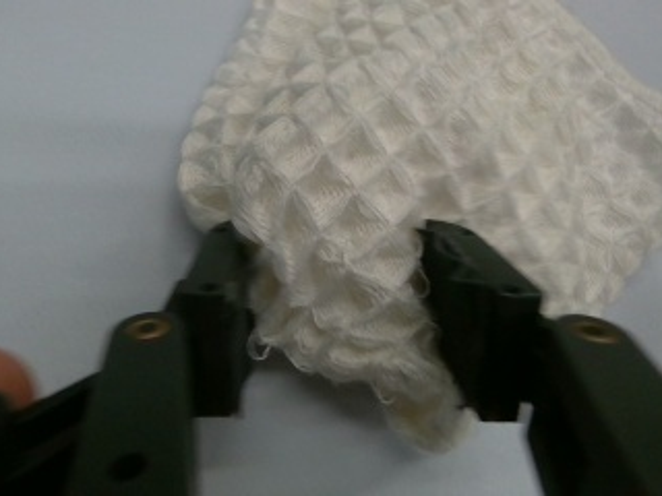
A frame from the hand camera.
> What is the true 3D distance from the surface at (147, 213) to the surface at (77, 52)? Use centimeters.
6.1
> What's the camera depth reading for the surface at (476, 228)? Use centimeters.
10.1
> Would you say the surface at (147, 213) lies more than 5.7 cm from where the camera is?
yep
> Depth difference? the surface at (77, 52) vs. the surface at (375, 102). Use centimeters.
2.9
> The surface at (139, 60) and the surface at (505, 122): which of them is farther from the lens?
surface at (139, 60)
> Camera-to-surface at (259, 58) range? Use centimeters.
13.8
